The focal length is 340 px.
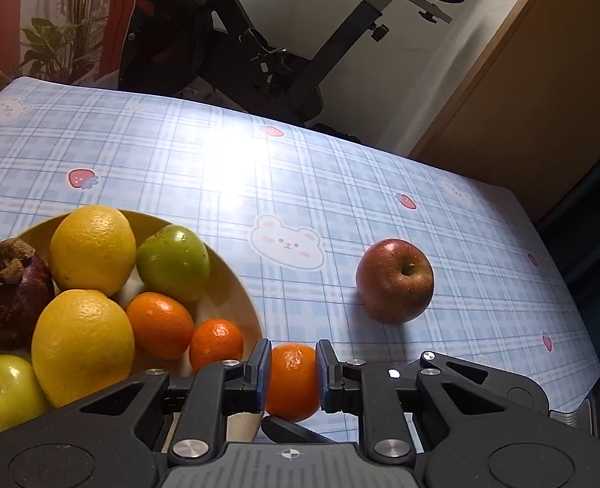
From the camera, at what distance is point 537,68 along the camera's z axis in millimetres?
432

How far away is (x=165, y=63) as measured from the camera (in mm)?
929

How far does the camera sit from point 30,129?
0.25m

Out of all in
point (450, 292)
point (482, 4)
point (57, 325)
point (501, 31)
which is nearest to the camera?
point (57, 325)

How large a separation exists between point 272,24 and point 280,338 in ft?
3.89

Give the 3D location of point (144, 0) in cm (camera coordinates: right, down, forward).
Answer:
(-46.5, -75.8, 77.2)

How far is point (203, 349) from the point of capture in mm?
162

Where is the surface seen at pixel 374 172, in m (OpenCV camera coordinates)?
(0.091, -0.088, 0.406)

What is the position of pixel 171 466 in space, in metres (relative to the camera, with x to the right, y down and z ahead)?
(-0.025, 0.043, 0.053)

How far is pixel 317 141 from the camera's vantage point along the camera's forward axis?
1.320ft

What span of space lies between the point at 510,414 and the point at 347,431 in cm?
16.0

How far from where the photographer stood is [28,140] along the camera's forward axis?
0.24m

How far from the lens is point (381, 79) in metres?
1.10

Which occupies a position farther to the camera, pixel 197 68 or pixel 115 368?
pixel 197 68

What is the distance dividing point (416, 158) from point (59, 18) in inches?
34.50

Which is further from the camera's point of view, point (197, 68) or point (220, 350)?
point (197, 68)

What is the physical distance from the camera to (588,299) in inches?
19.57

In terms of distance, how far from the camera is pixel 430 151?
61.4cm

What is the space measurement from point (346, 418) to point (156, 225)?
177 mm

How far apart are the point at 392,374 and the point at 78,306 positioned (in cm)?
13.2

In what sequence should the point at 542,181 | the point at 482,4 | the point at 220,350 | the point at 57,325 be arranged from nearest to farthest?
the point at 57,325
the point at 220,350
the point at 542,181
the point at 482,4

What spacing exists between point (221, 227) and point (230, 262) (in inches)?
1.32
